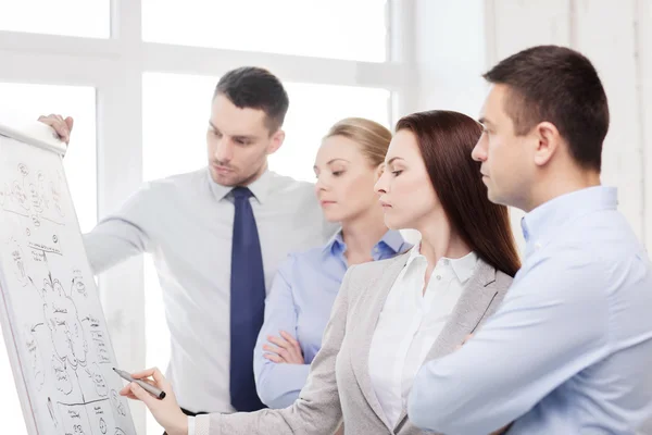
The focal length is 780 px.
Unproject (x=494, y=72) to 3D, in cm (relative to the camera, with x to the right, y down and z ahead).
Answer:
(32, -27, 147)

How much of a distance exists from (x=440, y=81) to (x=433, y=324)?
1.88 metres

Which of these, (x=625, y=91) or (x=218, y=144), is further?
(x=625, y=91)

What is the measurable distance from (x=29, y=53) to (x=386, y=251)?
1.48 m

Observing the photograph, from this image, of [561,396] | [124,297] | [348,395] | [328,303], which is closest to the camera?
[561,396]

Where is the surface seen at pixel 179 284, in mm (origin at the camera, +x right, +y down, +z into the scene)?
(-500, 229, 2676)

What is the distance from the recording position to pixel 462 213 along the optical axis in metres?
1.89

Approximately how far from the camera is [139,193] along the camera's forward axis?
8.91ft

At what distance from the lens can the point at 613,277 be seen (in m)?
1.26

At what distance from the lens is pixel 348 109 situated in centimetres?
354

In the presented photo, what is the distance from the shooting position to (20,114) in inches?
76.8

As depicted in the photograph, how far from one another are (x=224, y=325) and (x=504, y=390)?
149 cm

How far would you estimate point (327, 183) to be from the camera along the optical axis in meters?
2.53

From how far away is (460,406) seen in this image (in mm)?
1310

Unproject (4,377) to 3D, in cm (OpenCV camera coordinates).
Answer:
(-114, 57, 278)

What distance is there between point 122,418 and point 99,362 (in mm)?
148

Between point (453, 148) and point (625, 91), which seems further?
point (625, 91)

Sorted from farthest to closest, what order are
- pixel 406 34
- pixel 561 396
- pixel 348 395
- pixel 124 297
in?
pixel 406 34 > pixel 124 297 > pixel 348 395 > pixel 561 396

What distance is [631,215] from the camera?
3207 mm

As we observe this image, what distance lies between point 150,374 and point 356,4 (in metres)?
2.25

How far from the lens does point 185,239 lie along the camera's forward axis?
2.67 meters

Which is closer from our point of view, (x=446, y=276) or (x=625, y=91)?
(x=446, y=276)

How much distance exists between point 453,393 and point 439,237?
679 millimetres
